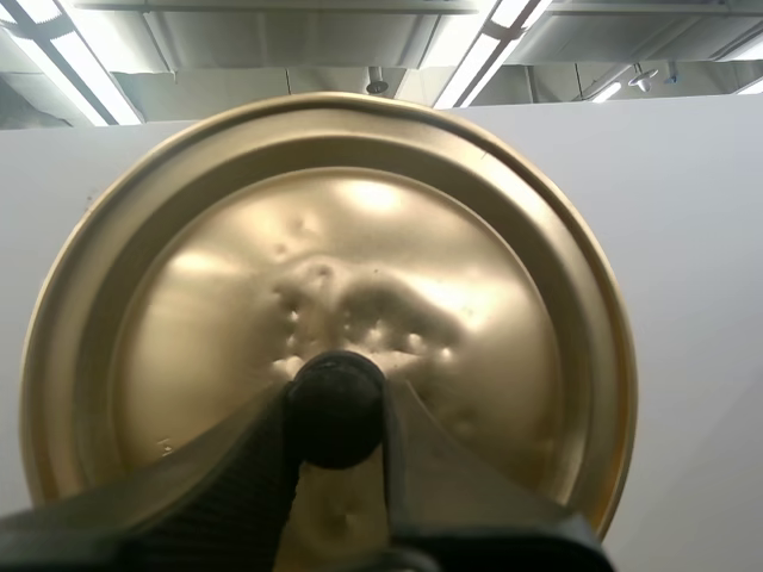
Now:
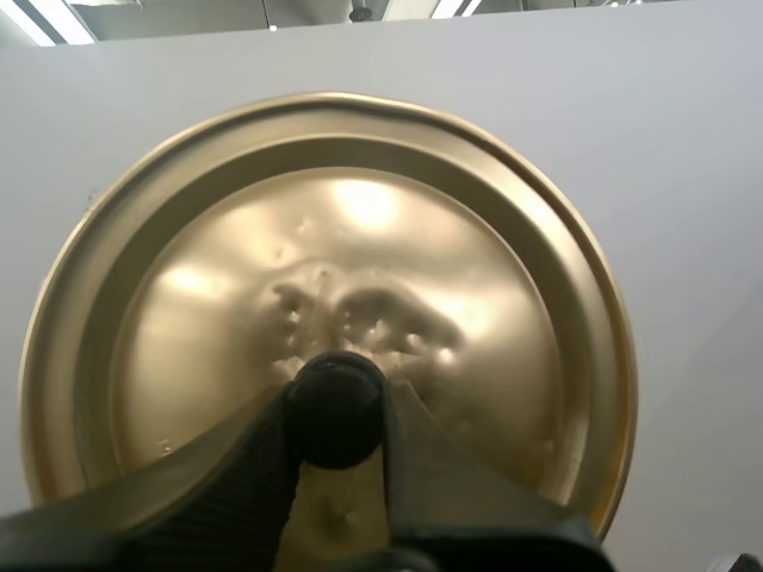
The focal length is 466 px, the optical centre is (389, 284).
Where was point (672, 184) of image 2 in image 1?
[679, 262]
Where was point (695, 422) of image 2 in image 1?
[713, 505]
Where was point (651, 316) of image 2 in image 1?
[662, 392]
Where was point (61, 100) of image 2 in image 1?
[105, 172]
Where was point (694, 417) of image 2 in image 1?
[711, 500]
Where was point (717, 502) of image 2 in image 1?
out of view
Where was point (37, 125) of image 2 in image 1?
[81, 194]
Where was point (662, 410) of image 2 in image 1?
[677, 491]
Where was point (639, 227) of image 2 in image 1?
[648, 303]
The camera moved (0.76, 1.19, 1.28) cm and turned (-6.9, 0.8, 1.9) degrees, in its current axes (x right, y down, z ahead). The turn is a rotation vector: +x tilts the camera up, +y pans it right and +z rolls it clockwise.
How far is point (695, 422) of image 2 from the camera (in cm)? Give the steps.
In image 1: (713, 505)
Lens distortion: small
With the camera's turn undone = (713, 505) rotated by (6.9, -0.8, -1.9) degrees = (695, 428)
Parallax in y = 428 - 422 = 6 px, too small to triangulate
Depth ~ 49.6 cm
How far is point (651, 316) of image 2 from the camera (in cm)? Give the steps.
In image 1: (662, 392)
Lens distortion: small
With the camera's turn undone = (662, 392) rotated by (6.9, -0.8, -1.9) degrees = (651, 325)
Parallax in y = 325 - 316 = 9 px, too small to triangulate
Depth ~ 47.5 cm
